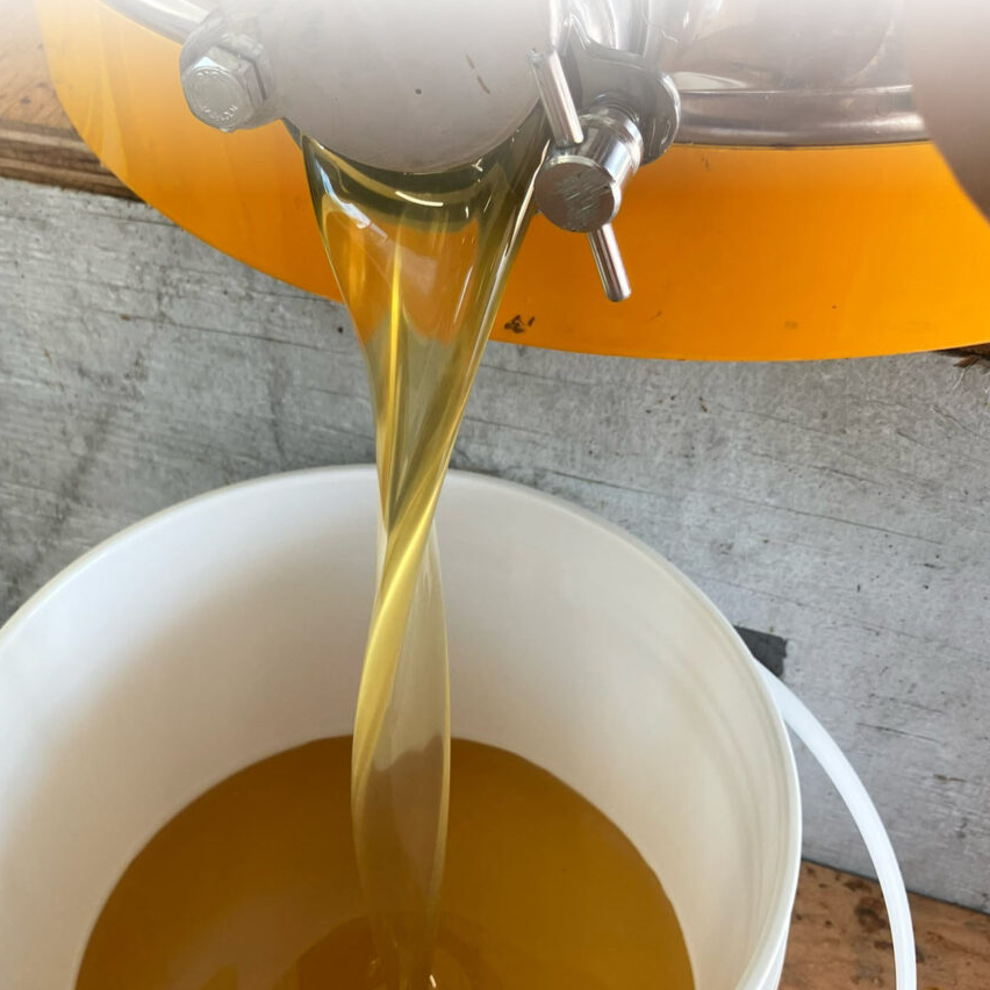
Give me the width of the bolt near (222, 87), please. Roughly is fine.
14 millimeters
the depth at the bolt near (222, 87)? Roughly is fine.
319 millimeters
